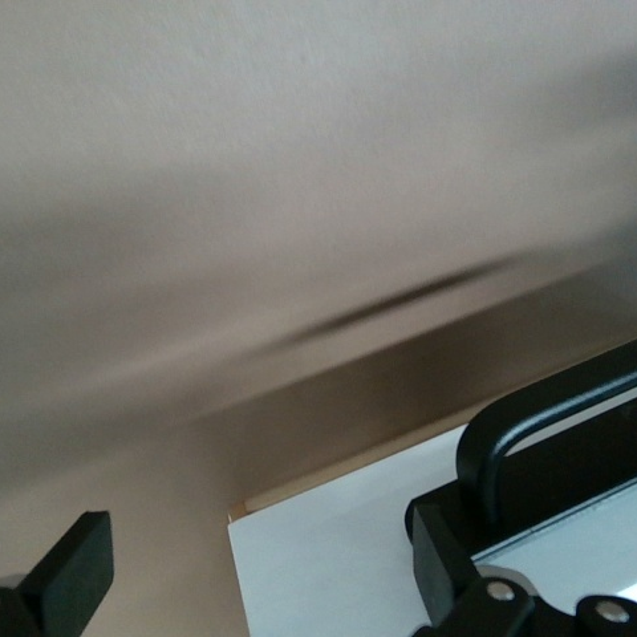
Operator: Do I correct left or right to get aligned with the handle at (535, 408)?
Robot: Right.
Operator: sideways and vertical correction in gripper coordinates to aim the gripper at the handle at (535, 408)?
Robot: It's 89 mm to the right and 33 mm up in the gripper's frame.
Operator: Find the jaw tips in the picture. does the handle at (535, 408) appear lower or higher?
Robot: The handle at (535, 408) is higher in the picture.
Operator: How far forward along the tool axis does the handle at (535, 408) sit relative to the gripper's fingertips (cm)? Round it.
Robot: About 1 centimeter.
